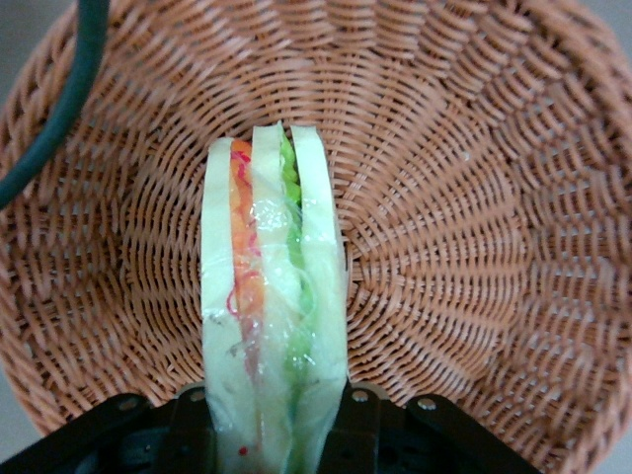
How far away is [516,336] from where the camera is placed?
8.08 inches

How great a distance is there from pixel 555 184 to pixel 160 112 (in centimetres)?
19.1

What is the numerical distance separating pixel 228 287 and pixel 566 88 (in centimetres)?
15.3

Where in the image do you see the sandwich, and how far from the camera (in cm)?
[269, 296], 11.5 cm

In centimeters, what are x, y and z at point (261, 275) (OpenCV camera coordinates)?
(-1.8, 1.0, 11.7)

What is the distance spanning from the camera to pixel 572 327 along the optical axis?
180 millimetres

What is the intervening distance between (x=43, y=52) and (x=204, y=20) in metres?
0.063

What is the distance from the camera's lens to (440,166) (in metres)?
0.190

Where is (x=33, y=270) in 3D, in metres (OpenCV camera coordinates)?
(-0.129, 0.013, 0.172)

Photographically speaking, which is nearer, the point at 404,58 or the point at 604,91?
the point at 604,91

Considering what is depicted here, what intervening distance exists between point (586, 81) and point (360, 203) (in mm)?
104

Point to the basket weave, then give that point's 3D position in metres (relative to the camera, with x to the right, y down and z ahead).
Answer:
(454,248), at (0.070, 0.003, 0.196)

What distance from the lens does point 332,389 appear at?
112mm

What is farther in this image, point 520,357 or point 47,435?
point 520,357

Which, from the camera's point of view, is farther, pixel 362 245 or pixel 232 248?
pixel 362 245

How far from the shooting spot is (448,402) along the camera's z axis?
0.367 feet

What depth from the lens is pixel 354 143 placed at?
0.629 feet

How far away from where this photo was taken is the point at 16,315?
0.169m

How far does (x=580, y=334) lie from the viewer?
0.176 m
